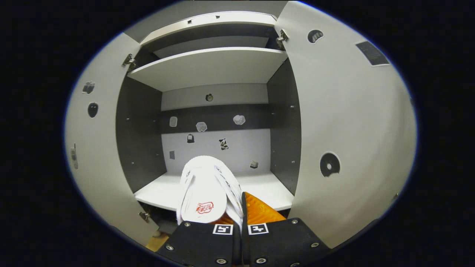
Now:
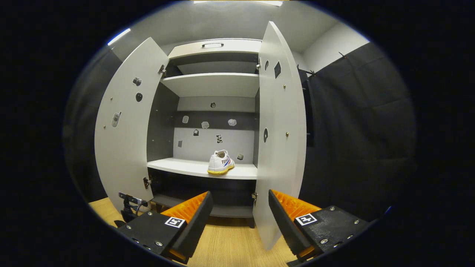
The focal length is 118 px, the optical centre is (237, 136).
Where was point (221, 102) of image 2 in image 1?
[220, 92]
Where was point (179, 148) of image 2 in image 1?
[171, 160]
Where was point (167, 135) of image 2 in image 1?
[153, 145]
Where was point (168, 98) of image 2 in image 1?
[144, 97]
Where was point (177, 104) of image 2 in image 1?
[160, 102]
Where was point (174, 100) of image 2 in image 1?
[154, 98]
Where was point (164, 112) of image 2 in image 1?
[142, 118]
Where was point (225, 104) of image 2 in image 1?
[226, 94]
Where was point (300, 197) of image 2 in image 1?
hidden
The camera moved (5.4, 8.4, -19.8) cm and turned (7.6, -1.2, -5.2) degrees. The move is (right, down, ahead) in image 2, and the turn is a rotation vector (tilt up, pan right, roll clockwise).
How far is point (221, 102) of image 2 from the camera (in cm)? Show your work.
Same point in image 1: (220, 92)
Lens distortion: too large to triangulate
Depth ≈ 71.0 cm
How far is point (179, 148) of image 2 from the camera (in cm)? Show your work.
Same point in image 1: (171, 160)
Lens distortion: too large to triangulate
Depth ≈ 68.7 cm
